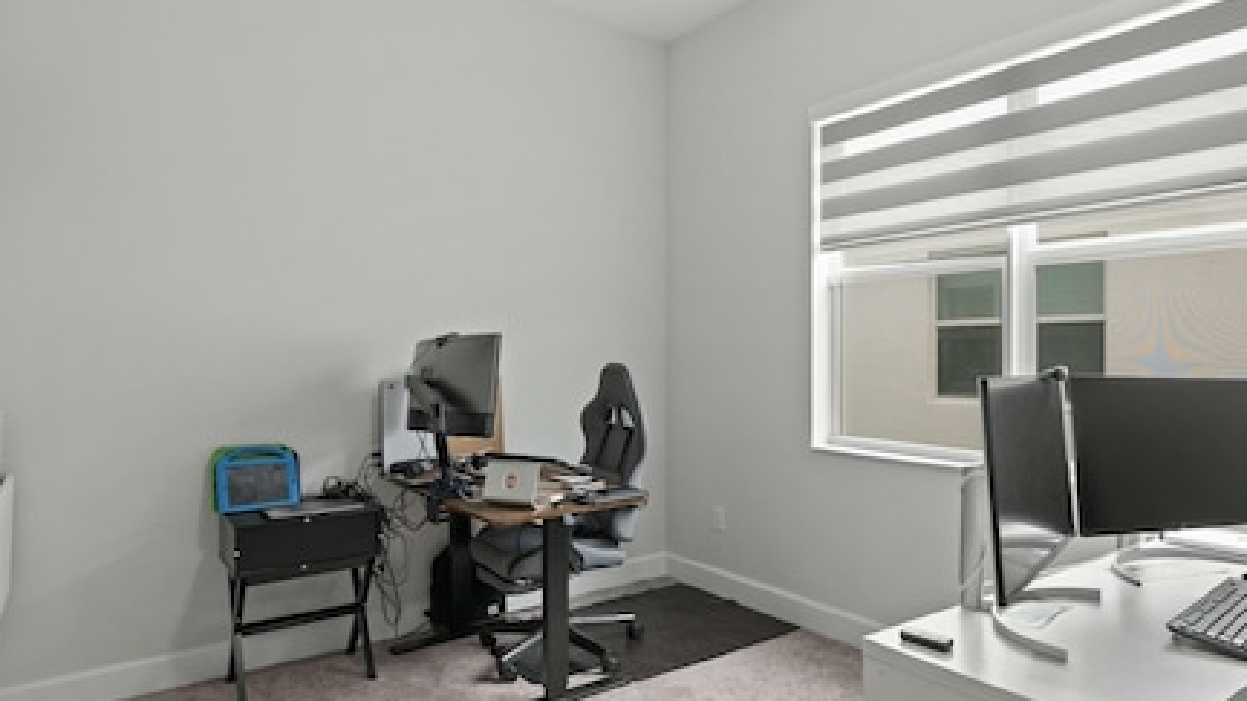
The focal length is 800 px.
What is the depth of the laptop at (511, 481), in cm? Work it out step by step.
Endpoints: (482, 482), (542, 482)
True size: about 22.0 cm
Size in the image = 542 - 482 = 60 px
Distance = focal length * true size / size in the image = 800 * 22.0 / 60 = 293.3 cm
